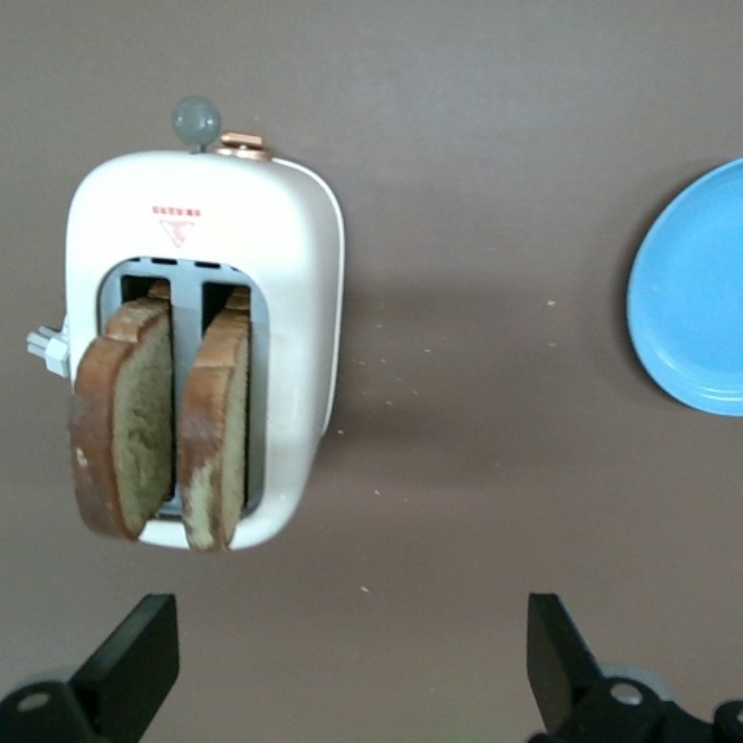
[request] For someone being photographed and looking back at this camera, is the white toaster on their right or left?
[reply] right
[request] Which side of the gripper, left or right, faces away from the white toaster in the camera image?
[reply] right
